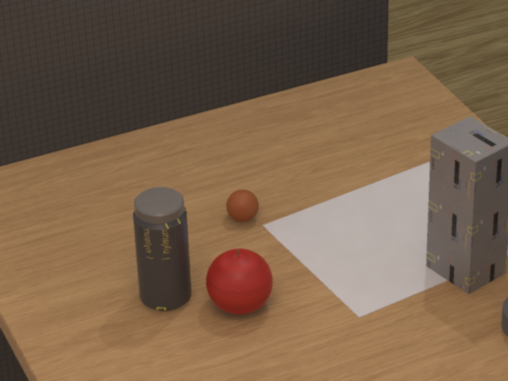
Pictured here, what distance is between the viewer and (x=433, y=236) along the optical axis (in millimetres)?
2149

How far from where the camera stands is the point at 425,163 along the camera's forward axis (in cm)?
237.5

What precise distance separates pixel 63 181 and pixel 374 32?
59.8 centimetres

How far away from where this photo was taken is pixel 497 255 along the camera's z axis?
7.022ft

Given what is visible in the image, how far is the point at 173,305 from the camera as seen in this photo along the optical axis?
2120mm

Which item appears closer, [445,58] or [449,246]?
[449,246]

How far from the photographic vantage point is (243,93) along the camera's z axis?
2640 millimetres

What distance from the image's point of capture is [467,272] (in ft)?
6.961

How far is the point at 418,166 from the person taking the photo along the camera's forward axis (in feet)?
7.778

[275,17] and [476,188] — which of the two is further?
[275,17]

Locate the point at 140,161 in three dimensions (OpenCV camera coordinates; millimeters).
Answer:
(-157, -40, 2400)

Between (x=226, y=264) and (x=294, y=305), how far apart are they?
10.9 centimetres

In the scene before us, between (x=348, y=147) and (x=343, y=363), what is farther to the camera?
(x=348, y=147)

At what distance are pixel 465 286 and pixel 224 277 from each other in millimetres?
303

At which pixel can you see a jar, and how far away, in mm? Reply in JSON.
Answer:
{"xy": [162, 248], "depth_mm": 2068}

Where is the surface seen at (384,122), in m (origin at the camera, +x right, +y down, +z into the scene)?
(0.186, -0.097, 2.464)

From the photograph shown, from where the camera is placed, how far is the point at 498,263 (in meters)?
2.151

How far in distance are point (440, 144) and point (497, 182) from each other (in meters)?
0.083

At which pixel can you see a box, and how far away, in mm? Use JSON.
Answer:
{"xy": [467, 205], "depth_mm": 2069}
